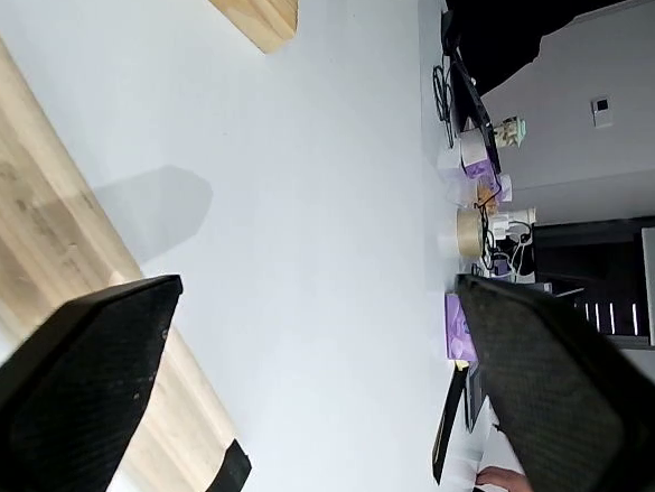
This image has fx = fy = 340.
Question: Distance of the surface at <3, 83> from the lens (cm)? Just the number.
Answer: 9.4

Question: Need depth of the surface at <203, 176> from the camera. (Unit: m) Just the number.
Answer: 0.164

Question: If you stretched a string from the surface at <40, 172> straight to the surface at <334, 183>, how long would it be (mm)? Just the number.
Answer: 205

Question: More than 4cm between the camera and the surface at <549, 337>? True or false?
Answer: True.

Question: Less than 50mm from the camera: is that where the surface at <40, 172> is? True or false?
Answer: False.

